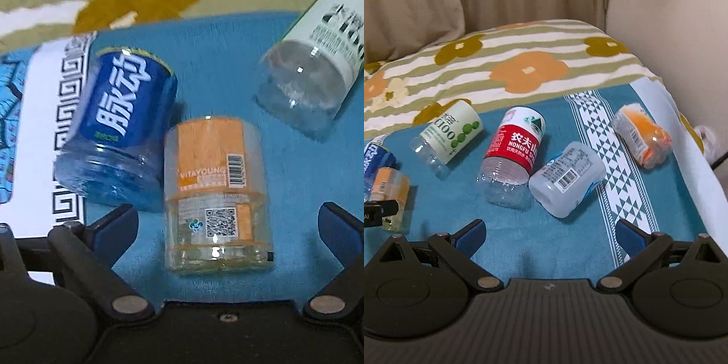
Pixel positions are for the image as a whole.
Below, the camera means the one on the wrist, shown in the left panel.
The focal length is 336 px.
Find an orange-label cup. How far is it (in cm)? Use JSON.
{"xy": [216, 193], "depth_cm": 16.0}
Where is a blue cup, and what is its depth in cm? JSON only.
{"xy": [119, 127], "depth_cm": 17.5}
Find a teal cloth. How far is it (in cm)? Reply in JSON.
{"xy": [348, 162], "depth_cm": 23.0}
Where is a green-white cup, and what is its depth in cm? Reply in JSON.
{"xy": [320, 55], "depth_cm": 19.8}
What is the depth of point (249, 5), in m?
0.56
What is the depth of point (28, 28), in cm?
54.3
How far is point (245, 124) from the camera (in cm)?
18.3
